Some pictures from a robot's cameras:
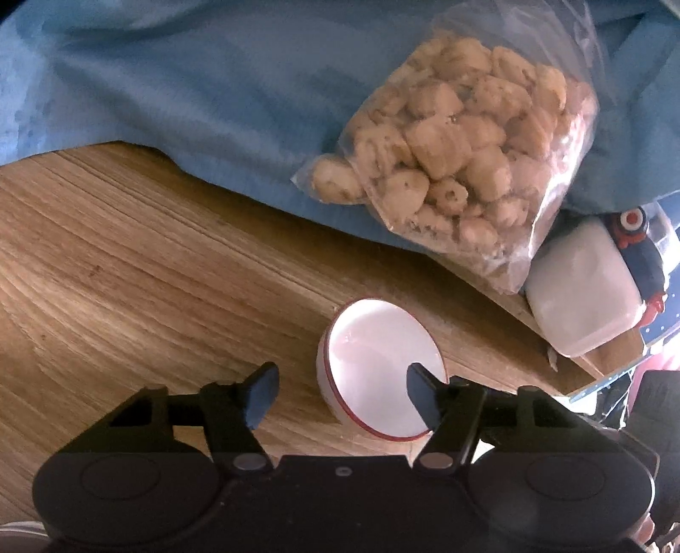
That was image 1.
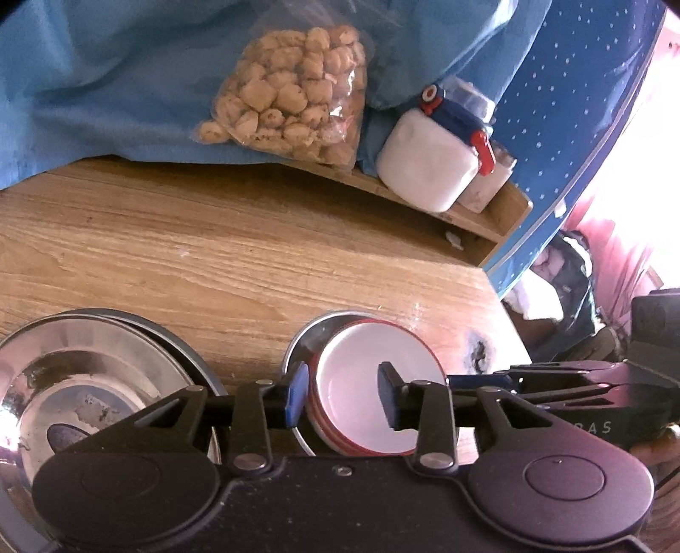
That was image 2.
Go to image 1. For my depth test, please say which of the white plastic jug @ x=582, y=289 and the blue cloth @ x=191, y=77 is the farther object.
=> The white plastic jug lies farther out.
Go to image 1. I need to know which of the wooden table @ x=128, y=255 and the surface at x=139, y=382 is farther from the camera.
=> The farther one is the wooden table @ x=128, y=255.
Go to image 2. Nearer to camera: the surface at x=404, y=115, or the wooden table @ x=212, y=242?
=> The wooden table @ x=212, y=242 sits closer.
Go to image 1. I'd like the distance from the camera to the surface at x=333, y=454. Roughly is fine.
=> It's about 17 cm away.
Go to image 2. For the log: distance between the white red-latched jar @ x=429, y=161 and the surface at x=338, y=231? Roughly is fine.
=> Around 14 cm.
